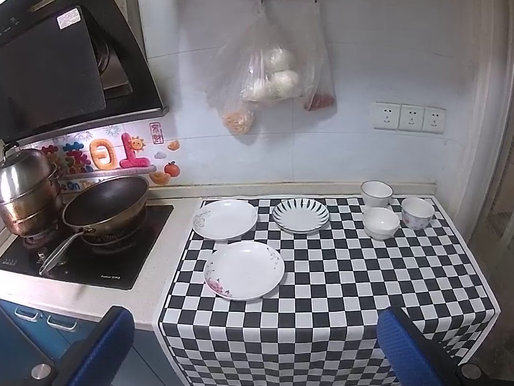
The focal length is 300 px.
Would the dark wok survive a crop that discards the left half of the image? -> No
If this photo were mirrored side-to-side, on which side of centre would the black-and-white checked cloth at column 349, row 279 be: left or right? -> Left
